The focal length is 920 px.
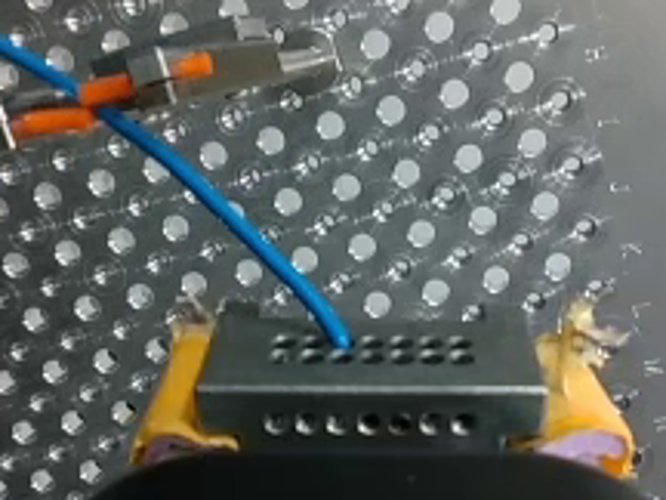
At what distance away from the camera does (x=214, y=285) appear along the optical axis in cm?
31.9

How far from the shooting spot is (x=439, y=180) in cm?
29.6

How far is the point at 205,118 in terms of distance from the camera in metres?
0.305

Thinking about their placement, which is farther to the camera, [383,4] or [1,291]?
[1,291]

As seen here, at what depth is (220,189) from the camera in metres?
0.310

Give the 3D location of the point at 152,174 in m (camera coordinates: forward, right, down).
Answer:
(0.313, -0.060, -0.025)

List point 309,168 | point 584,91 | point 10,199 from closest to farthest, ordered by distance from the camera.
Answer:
point 584,91 → point 309,168 → point 10,199

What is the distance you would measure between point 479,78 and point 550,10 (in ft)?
0.093

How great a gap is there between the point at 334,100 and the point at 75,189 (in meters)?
0.095

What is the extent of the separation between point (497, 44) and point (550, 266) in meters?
0.072

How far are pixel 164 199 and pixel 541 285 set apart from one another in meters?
0.129

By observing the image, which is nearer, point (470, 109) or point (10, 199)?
point (470, 109)

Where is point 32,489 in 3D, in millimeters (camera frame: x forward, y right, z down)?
(352, -114, 91)

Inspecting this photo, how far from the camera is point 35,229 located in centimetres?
32.5

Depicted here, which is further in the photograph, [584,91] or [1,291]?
[1,291]

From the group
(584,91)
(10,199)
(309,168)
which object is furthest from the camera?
(10,199)

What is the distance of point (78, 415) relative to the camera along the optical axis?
0.340 meters

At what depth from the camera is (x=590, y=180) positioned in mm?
288

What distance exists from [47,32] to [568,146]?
171mm

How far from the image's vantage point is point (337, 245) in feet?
1.008

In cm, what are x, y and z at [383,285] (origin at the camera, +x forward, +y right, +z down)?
(30.8, 1.7, 1.2)

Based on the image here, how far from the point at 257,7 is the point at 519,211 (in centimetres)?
10.4

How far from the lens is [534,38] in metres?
0.281
